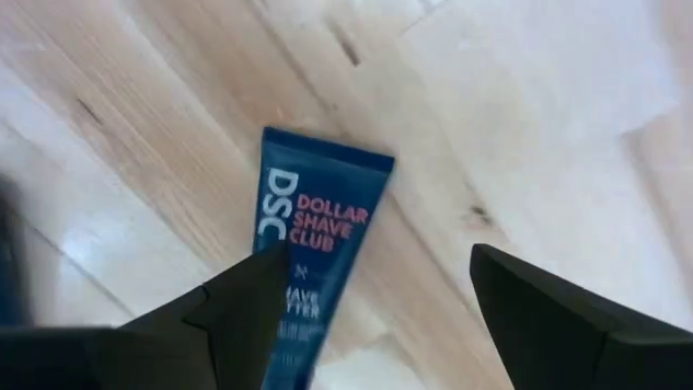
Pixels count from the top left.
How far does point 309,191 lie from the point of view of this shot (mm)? approx. 119 millimetres
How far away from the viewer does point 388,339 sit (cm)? approx. 15.7 centimetres
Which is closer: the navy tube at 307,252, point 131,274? the navy tube at 307,252
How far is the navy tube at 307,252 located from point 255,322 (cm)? approx. 4.7 centimetres
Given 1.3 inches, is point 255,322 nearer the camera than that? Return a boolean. false
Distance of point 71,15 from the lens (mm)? approx. 111 millimetres
